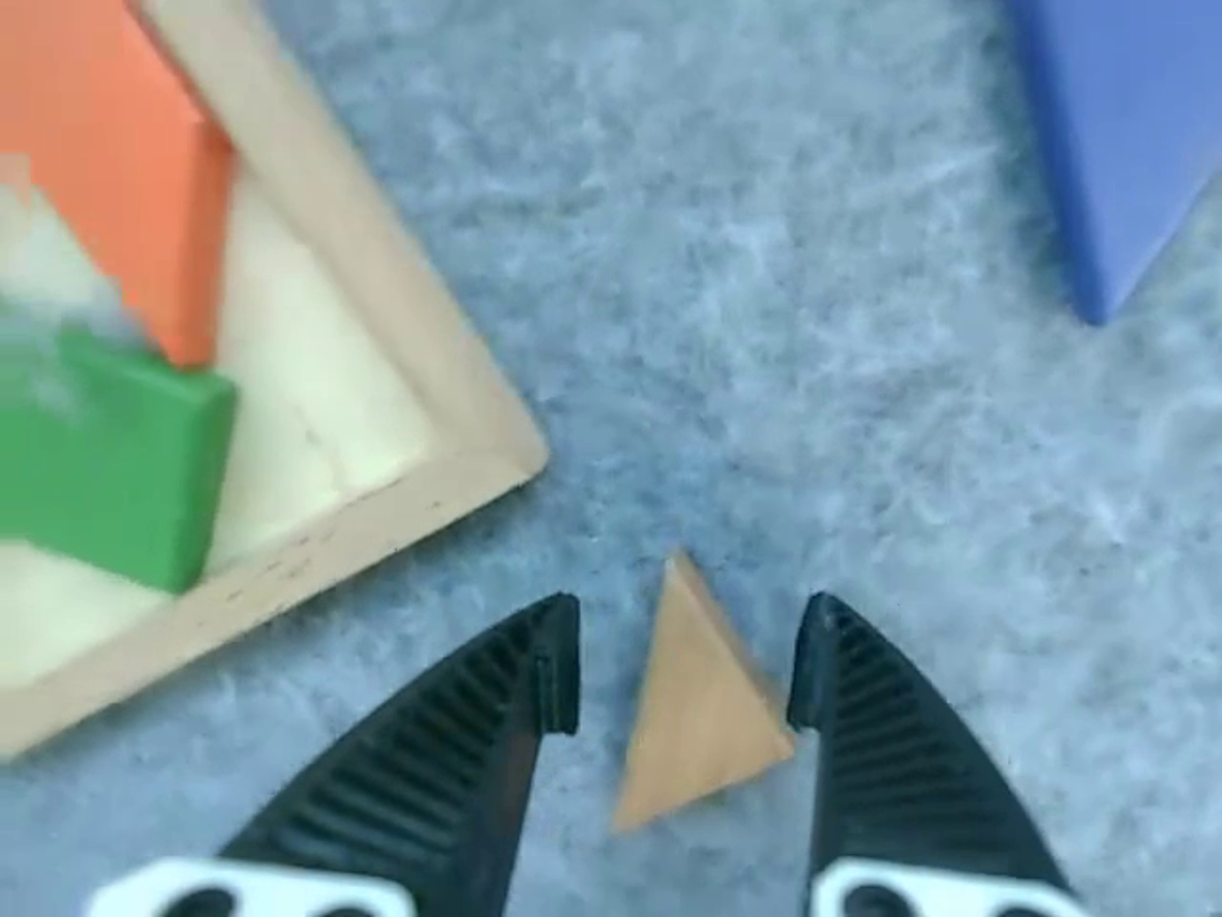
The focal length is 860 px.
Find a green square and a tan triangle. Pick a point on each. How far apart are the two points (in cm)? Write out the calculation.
Green square: at (107, 461), depth ≈ 12.3 cm
Tan triangle: at (695, 707), depth ≈ 12.7 cm
Gap in the image plane ≈ 9.1 cm
Depth gap = 12.7 - 12.3 = 0.4 cm
Straight-line distance = √(gap in the image plane² + depth gap²) = √(9.1² + 0.4²) = 9.1 cm
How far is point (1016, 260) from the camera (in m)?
0.111
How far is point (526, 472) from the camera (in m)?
0.119
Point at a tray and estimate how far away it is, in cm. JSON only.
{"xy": [415, 335], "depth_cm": 11.4}
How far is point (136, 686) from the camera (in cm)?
13.6
